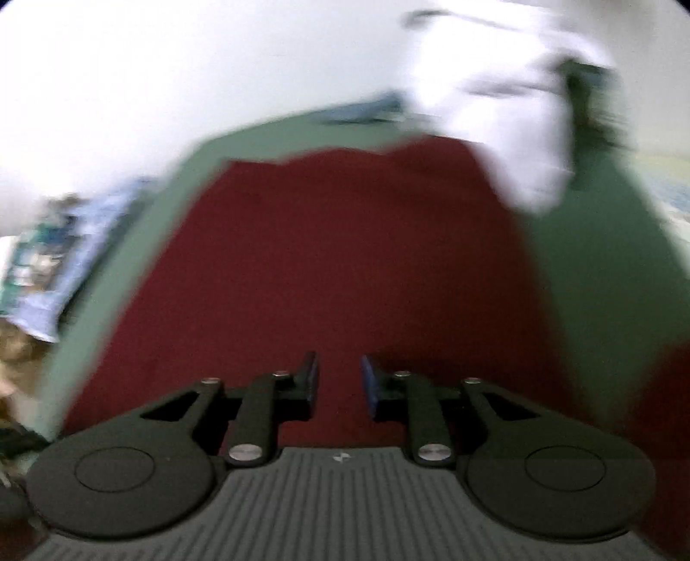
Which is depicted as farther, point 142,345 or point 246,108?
point 246,108

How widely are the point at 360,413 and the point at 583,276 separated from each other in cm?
21.9

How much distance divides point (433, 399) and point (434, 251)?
0.196 m

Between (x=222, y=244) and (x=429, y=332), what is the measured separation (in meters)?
0.246

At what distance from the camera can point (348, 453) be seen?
58 mm

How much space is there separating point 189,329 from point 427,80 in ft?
1.267

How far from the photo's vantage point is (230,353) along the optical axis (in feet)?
0.810

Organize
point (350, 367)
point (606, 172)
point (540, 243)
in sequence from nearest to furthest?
point (350, 367)
point (540, 243)
point (606, 172)

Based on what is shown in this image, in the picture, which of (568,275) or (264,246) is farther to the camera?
(264,246)

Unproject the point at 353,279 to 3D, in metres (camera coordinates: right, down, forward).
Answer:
(0.006, -0.002, 0.265)

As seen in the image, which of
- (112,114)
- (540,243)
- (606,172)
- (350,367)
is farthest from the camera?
(112,114)

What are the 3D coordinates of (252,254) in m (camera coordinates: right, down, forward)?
(-0.096, -0.029, 0.318)

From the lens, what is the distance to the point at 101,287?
14.70 inches

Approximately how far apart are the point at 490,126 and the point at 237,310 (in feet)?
1.032

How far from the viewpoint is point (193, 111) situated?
582 mm

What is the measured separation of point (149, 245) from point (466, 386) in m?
0.460

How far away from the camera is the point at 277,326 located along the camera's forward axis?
25.4 centimetres

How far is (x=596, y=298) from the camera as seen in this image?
0.207 m

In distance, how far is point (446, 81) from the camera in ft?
0.996

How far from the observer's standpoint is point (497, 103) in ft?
0.917

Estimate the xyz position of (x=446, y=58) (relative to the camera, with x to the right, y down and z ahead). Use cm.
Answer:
(11.9, -26.5, 29.8)

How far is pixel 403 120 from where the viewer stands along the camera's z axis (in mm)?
435

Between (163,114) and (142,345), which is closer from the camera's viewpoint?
(142,345)
